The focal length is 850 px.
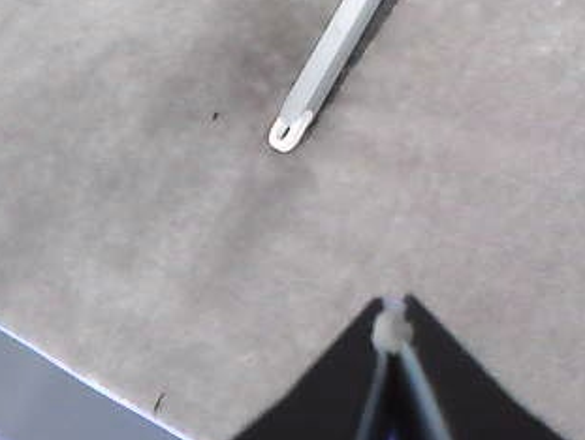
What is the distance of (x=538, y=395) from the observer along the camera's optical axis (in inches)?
12.45

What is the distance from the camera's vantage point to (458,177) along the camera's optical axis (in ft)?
1.227

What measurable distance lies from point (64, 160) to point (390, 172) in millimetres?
227

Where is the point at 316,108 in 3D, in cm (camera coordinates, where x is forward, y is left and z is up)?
(43.3, -1.2, 5.7)

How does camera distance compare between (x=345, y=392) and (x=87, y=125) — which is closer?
(x=345, y=392)

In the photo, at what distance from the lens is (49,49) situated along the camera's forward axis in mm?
592

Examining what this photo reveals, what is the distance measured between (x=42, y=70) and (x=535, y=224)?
1.225ft

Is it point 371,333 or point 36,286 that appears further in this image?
point 36,286

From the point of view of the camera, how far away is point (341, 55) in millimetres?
431

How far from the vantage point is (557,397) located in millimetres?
312

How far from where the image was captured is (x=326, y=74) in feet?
1.403

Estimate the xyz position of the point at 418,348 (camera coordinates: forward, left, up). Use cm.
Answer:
(11.1, -1.6, -1.7)

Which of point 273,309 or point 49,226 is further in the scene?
point 49,226

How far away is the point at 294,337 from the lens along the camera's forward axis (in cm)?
38.8

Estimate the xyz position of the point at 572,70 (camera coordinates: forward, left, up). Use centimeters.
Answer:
(36.2, -12.4, 6.6)

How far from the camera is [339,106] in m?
0.430

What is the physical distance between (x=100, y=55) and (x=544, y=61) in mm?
302

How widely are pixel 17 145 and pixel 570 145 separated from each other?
362 mm

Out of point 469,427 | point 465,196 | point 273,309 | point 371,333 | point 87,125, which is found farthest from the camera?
point 87,125

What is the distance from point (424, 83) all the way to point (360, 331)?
0.305 meters

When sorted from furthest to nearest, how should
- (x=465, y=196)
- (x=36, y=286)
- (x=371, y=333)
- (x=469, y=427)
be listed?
(x=36, y=286) → (x=465, y=196) → (x=371, y=333) → (x=469, y=427)

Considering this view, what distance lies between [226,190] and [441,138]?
121 millimetres

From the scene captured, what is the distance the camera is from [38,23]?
612 millimetres
